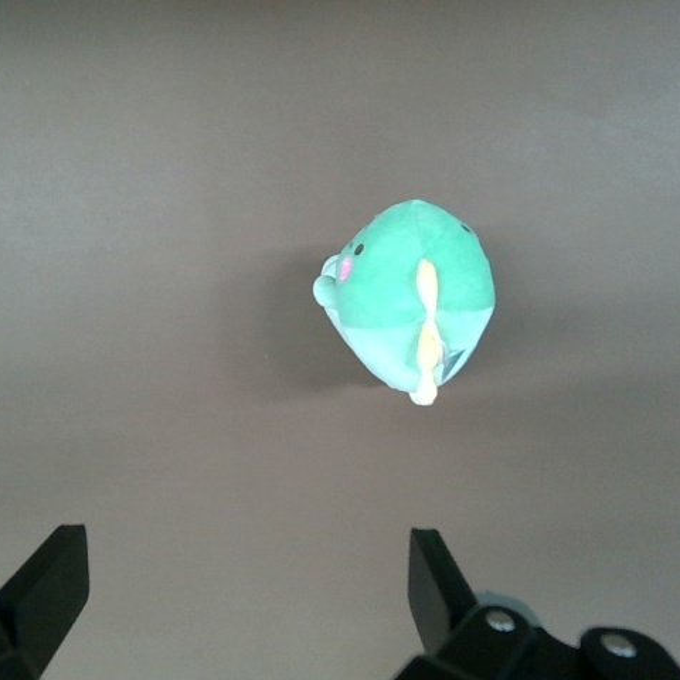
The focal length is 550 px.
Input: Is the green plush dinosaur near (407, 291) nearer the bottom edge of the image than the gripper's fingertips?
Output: No.
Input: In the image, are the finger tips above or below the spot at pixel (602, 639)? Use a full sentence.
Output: The finger tips appear above the spot at pixel (602, 639) in the image.
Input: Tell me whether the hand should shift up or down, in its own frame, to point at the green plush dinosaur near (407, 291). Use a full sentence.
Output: To aim directly at the green plush dinosaur near (407, 291), the end effector must shift, in its own frame, up.
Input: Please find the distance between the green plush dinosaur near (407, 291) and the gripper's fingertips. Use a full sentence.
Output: Measured at the fingertips, my distance to the green plush dinosaur near (407, 291) is 20.8 cm.
